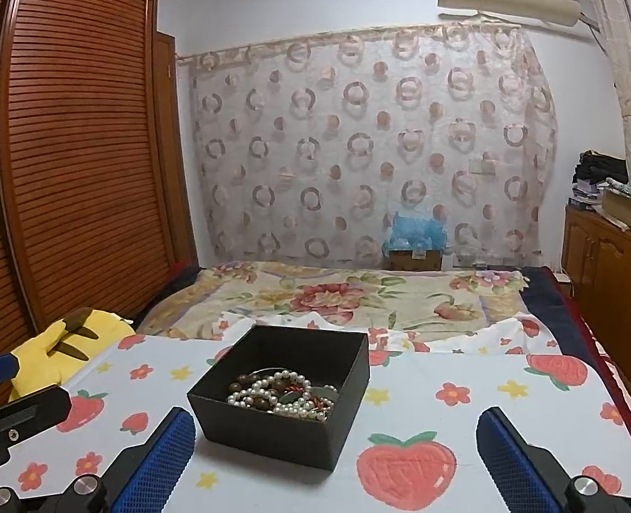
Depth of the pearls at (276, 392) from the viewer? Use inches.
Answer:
The camera is 12.0in from the pearls at (276, 392).
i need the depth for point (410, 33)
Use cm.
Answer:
It's 175.6cm away.
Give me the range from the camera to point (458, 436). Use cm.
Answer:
25.0cm or so.
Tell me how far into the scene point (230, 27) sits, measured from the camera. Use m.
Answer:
1.991m from the camera.
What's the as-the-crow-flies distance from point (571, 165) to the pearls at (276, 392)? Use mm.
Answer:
Somewhere around 2253mm.
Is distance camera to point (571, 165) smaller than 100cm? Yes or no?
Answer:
No.
